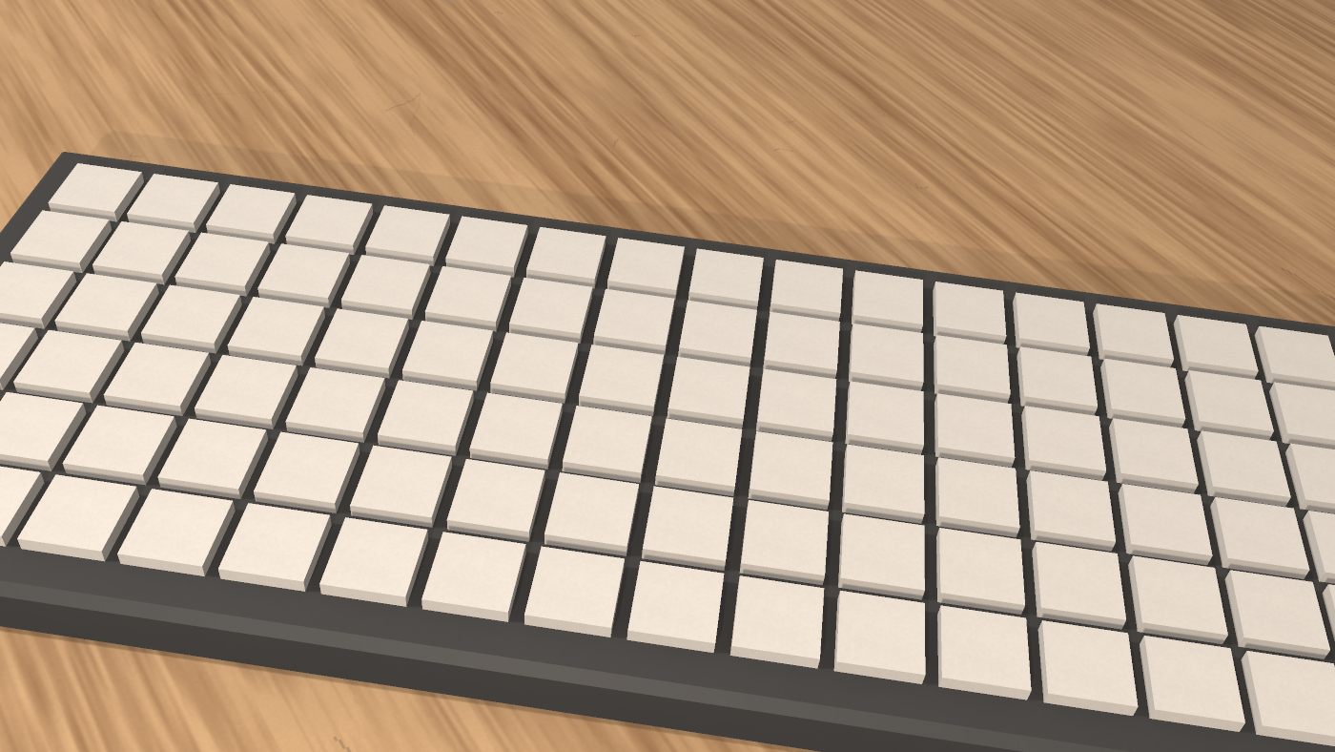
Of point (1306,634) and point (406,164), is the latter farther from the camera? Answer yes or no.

yes

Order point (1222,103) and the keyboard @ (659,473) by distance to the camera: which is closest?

keyboard @ (659,473)

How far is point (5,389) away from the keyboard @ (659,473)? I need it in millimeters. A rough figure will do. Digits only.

136

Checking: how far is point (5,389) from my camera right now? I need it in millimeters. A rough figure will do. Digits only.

285

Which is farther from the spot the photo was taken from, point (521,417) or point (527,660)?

point (521,417)

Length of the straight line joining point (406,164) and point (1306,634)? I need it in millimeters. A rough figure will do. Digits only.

246

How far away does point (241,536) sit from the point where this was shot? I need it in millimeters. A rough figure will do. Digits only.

259

